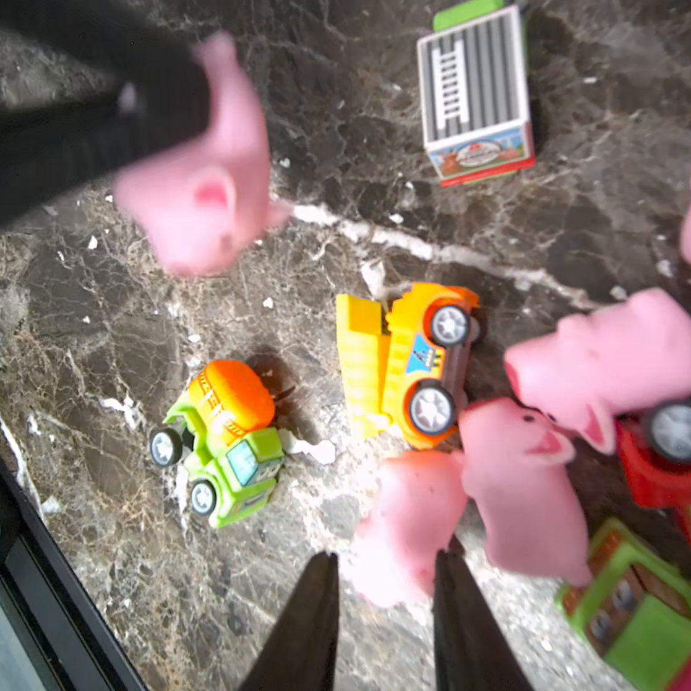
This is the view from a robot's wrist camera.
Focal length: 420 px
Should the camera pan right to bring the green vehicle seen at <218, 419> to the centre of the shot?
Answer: no
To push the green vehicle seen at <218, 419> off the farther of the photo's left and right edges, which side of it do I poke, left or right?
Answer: left
